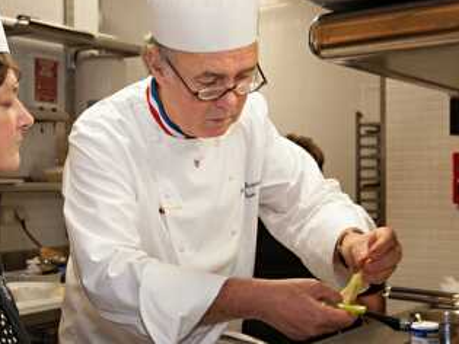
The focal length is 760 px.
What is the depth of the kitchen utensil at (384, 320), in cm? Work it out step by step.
Endpoints: (367, 310), (410, 330)
Physical size ≈ 12.1 cm
Size in pixels = sqrt((410 - 367)^2 + (330 - 310)^2) = 47 px
Distance = focal length * physical size / size in pixels = 760 * 12.1 / 47 = 195.7 cm
